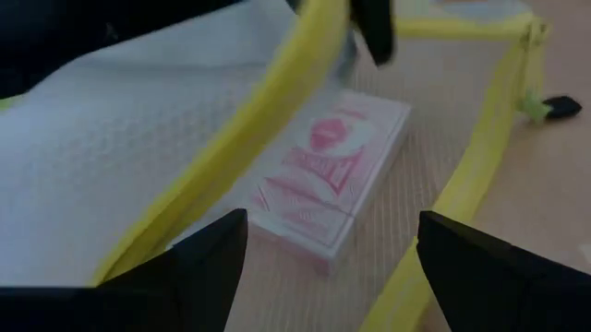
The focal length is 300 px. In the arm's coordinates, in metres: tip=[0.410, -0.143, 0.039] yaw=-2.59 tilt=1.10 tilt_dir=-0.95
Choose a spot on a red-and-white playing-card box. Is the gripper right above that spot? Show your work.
Red-and-white playing-card box: pixel (310, 197)
Going straight down, the gripper lands at: (328, 244)
Error right in the image ≈ -0.006 m
Error up in the image ≈ 0.023 m
Image right, in the arm's axes = (cos(yaw), sin(yaw)) = (cos(-2.59), sin(-2.59)) = (-0.852, -0.524)
Image up, in the arm's axes = (-sin(yaw), cos(yaw)) = (0.524, -0.852)
Move = error right × image right + error up × image up = -0.006 × (-0.852, -0.524) + 0.023 × (0.524, -0.852) = (0.017, -0.016) m
Target = tip + move = (0.410, -0.143) + (0.017, -0.016) = (0.427, -0.159) m
Distance to move = √(0.017² + (-0.016)²) = 0.023 m
Lined up (within 0.02 m)? 0.023 ≥ 0.02, so no
